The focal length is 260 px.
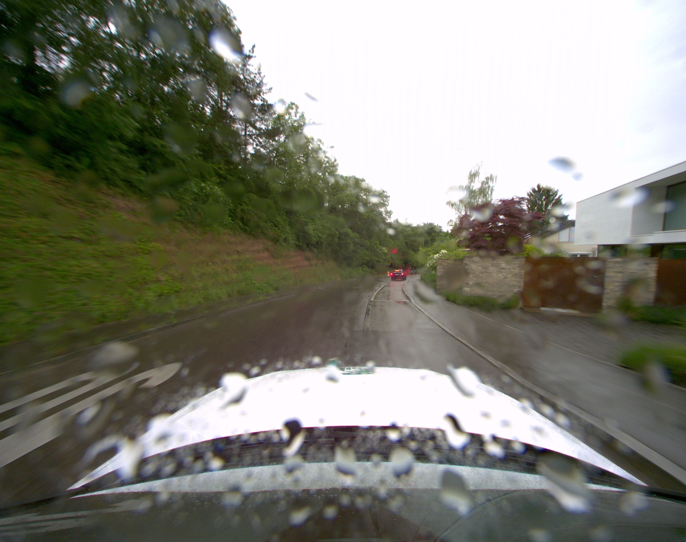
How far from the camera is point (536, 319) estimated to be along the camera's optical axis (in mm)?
7619

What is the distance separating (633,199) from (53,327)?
24790 mm

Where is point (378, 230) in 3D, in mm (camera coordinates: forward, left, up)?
(64406, -7584, 9764)

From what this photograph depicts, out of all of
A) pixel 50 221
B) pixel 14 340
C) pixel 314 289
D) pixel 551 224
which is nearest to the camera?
pixel 14 340

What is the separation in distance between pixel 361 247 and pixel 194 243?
1286 inches

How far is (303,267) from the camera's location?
24.4m

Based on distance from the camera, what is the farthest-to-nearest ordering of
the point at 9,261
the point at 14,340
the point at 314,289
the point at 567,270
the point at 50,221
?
the point at 314,289 → the point at 567,270 → the point at 50,221 → the point at 9,261 → the point at 14,340

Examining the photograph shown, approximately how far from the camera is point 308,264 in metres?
25.6

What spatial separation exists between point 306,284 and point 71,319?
17.0 meters

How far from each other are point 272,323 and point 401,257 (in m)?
62.6

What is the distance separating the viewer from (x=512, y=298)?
33.3 ft

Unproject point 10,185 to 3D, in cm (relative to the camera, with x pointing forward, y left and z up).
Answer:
(592, 778, 192)

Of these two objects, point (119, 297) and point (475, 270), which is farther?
point (475, 270)

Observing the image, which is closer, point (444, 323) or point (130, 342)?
point (130, 342)

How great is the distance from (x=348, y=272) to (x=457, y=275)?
77.8 ft

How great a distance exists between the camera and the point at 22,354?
193 inches

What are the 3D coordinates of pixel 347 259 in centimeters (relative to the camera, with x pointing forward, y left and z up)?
(4183, 10, 158)

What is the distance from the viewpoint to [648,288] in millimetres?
8771

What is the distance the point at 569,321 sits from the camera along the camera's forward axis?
7.60 metres

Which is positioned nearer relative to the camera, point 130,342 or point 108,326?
point 130,342

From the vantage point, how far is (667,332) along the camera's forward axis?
3399mm

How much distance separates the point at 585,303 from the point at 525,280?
6.61 ft

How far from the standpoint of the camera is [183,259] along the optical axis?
10843 millimetres
